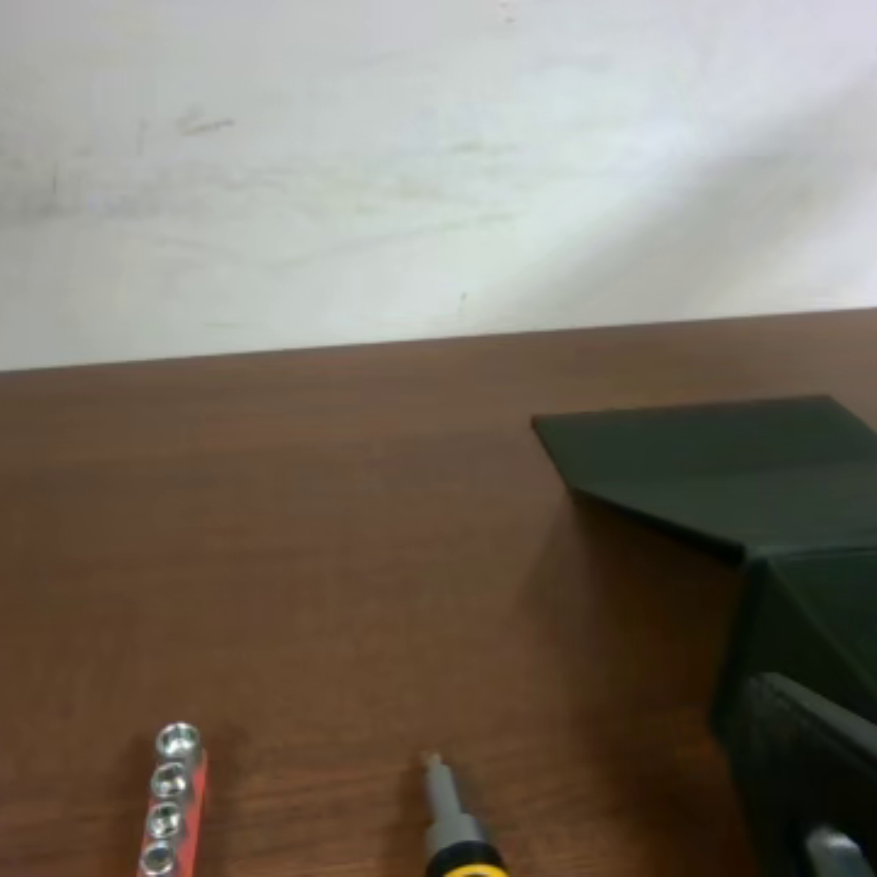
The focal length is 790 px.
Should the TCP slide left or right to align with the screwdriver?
right
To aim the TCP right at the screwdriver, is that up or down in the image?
down
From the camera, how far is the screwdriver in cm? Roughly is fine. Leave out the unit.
24
